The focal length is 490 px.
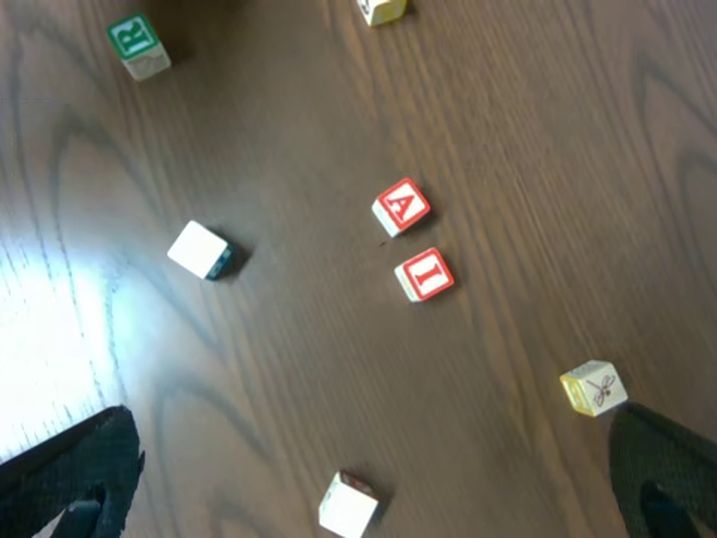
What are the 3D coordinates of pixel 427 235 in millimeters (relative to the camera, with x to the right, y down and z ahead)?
(55, -27, 384)

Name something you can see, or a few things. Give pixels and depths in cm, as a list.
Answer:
- block [401, 209]: 35.3 cm

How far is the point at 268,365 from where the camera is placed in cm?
36.1

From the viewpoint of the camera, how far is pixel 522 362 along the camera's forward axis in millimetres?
381

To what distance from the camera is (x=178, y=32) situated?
38.2 centimetres

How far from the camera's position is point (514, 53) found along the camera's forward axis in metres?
0.410

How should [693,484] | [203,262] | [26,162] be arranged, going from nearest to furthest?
1. [693,484]
2. [203,262]
3. [26,162]

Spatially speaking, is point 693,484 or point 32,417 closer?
point 693,484

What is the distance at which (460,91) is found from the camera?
1.315 ft

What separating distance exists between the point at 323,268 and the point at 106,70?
22.6 cm

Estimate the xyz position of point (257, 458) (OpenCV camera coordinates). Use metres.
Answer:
(-0.073, 0.138, 0.354)

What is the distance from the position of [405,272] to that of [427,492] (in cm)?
16.7

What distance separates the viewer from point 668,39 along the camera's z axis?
1.407ft

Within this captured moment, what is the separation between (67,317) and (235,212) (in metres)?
0.141

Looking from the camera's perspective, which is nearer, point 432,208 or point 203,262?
point 203,262

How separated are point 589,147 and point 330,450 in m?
0.326

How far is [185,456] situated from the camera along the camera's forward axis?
13.73 inches

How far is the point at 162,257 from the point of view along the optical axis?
36.2 centimetres
